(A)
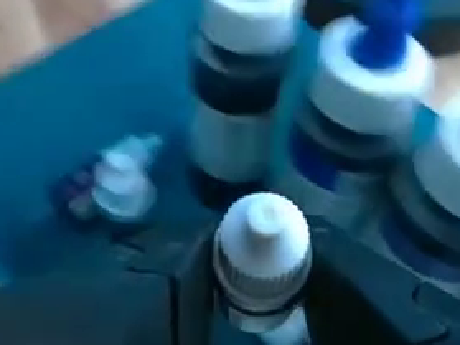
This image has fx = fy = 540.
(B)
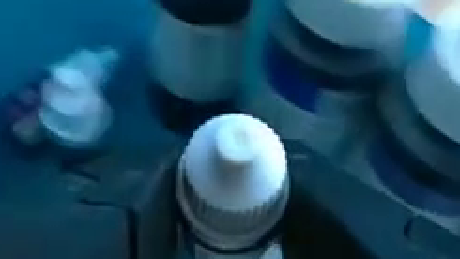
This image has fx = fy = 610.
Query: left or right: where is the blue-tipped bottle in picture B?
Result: right
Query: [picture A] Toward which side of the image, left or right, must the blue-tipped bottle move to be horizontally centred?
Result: left
